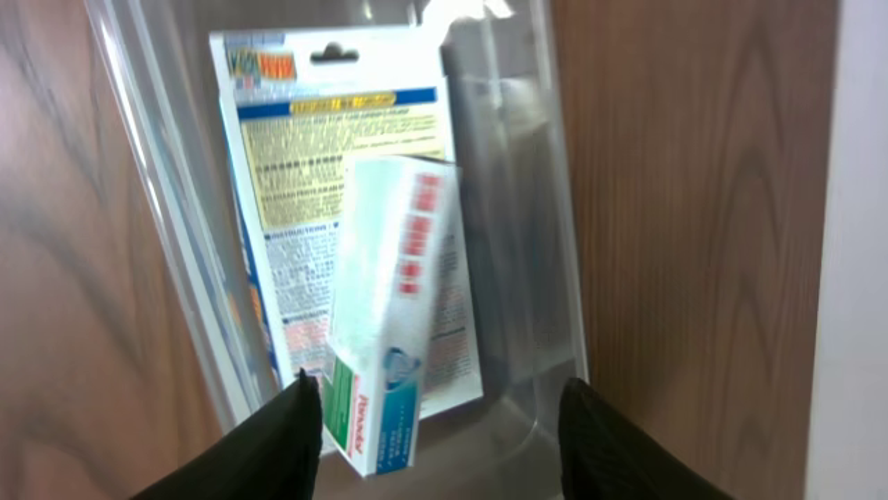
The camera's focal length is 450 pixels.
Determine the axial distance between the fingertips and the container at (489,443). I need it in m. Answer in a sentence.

The container at (489,443) lies ahead of the gripper tips, along the gripper axis, by 0.144 m.

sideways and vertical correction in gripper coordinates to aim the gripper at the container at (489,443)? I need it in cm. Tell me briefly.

Move 3.1 cm right and 16.9 cm down.

